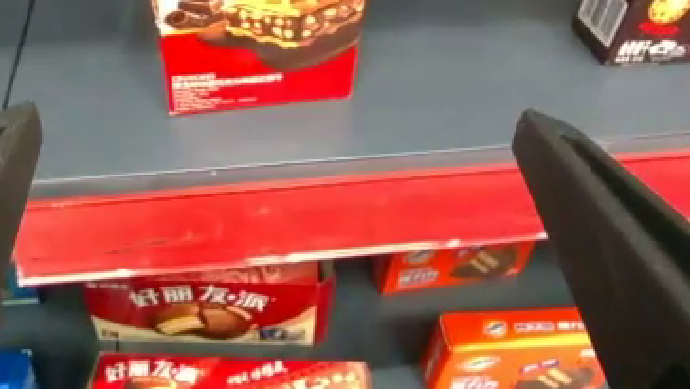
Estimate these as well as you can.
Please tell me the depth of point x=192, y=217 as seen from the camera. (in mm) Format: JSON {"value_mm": 276}
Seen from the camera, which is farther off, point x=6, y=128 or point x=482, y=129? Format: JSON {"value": "point x=482, y=129"}
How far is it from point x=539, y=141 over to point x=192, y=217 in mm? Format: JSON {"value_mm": 188}
